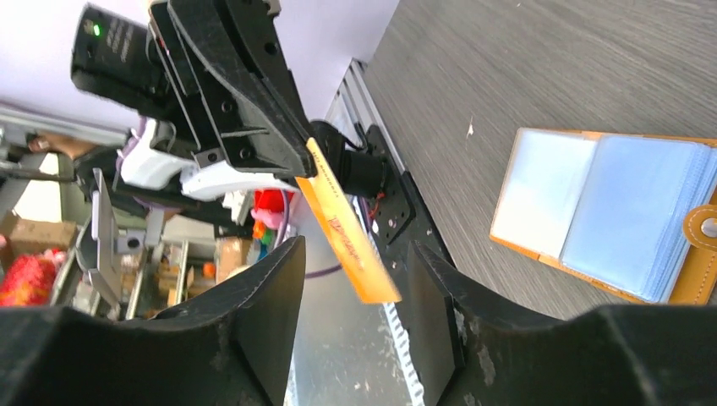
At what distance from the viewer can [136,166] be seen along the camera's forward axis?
1.539ft

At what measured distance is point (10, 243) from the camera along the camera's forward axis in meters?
3.24

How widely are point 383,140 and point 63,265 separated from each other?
13.071 ft

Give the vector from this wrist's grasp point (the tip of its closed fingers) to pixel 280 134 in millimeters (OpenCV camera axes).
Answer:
(-37, -52, 31)

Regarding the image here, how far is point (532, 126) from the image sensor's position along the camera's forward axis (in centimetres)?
31.9

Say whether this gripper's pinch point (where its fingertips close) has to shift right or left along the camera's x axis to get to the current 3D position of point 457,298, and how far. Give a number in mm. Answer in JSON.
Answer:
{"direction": "right", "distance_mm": 25}

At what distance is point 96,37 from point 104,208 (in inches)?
19.14

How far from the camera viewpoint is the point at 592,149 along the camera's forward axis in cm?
26.0

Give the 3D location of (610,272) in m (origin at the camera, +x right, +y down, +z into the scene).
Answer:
(0.159, 0.044, 0.231)

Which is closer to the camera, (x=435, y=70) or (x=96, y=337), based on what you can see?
(x=96, y=337)

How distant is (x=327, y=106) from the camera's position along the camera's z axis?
78.2 centimetres

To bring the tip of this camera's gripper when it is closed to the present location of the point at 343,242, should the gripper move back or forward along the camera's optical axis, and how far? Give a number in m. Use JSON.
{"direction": "forward", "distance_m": 0.037}

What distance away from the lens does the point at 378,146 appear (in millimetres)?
548

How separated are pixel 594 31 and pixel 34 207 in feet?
15.76

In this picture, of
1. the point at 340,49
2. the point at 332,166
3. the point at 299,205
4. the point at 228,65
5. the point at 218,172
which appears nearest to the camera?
the point at 228,65

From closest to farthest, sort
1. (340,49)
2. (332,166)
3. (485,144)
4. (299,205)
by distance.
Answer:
(485,144) → (332,166) → (340,49) → (299,205)

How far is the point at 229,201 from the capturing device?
1.45m

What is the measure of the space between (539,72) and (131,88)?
1.097 ft

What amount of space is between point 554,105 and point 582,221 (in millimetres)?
105

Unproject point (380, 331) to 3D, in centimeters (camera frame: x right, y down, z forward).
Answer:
(2.6, 16.3, 46.9)

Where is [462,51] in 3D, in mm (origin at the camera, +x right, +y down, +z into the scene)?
(118, -178, 423)

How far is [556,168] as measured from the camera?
279mm

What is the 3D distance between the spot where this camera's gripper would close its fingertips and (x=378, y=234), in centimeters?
35.9

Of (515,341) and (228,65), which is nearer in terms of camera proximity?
(515,341)

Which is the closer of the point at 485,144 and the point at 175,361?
the point at 175,361

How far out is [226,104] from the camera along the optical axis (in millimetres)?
218

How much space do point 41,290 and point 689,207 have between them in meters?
4.09
